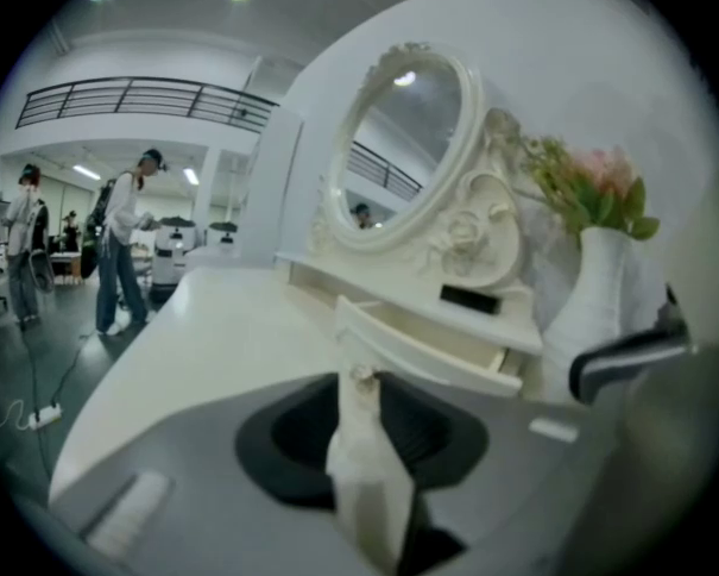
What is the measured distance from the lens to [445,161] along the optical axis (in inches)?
9.81

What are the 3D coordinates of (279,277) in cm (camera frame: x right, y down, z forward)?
(-26.3, -3.3, 56.1)

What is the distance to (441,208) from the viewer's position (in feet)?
0.897

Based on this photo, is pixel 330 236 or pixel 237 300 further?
pixel 330 236

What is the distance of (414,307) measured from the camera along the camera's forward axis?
16.5 centimetres

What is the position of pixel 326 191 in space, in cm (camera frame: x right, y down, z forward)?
(-11.3, -33.0, 55.8)

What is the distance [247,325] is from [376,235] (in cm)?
30.0

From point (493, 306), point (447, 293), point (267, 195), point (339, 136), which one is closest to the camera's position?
point (493, 306)

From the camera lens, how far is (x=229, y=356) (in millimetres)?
163

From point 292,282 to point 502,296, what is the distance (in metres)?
0.518

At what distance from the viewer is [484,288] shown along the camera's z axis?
22.2cm

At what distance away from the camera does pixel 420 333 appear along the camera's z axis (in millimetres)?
171

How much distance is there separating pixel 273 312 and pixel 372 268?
0.759 ft

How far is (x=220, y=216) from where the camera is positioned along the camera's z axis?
2446 millimetres

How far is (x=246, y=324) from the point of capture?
0.787 feet

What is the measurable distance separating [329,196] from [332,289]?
0.305 m

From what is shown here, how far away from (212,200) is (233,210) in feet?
1.332

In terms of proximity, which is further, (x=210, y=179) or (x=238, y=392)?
(x=210, y=179)

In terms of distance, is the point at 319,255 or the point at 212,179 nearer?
the point at 319,255

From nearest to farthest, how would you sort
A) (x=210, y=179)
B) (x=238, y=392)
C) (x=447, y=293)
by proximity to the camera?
(x=238, y=392), (x=447, y=293), (x=210, y=179)

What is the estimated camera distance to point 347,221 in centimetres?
50.2

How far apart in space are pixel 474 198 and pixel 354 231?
0.285m

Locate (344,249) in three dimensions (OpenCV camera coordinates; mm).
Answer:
(-43, -107, 488)
